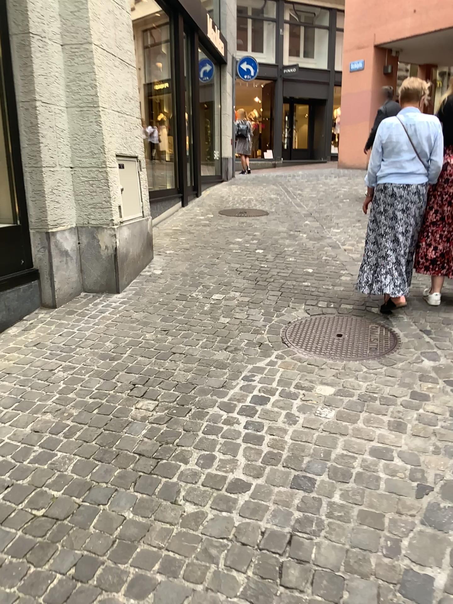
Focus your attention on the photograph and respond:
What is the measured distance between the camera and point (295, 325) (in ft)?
11.0

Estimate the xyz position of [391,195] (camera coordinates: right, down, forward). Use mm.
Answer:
(1114, -668, 3373)

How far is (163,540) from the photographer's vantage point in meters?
1.70

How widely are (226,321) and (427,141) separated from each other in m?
1.76

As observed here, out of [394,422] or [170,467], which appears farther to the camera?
[394,422]

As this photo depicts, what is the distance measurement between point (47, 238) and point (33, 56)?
4.03 ft

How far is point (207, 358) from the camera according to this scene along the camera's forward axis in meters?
2.94

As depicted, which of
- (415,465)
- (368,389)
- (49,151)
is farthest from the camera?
(49,151)

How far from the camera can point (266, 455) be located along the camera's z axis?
210 centimetres

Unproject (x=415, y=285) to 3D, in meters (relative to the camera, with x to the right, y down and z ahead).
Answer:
(1.45, -0.08, 3.84)

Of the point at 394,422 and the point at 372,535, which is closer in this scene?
the point at 372,535

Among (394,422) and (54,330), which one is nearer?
(394,422)

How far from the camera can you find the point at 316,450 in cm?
211

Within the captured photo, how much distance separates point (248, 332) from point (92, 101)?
7.02ft

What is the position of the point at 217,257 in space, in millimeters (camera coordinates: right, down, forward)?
(-82, -372, 4902)

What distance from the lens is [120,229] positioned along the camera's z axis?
418cm

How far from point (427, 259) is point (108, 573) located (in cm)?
296

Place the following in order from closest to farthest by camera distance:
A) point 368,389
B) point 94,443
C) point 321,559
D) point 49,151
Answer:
point 321,559, point 94,443, point 368,389, point 49,151

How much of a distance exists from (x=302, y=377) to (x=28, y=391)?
1.45 meters

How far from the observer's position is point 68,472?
80.3 inches

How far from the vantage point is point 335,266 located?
182 inches

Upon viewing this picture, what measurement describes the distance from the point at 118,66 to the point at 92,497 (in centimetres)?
344

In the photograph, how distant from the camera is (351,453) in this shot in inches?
82.2
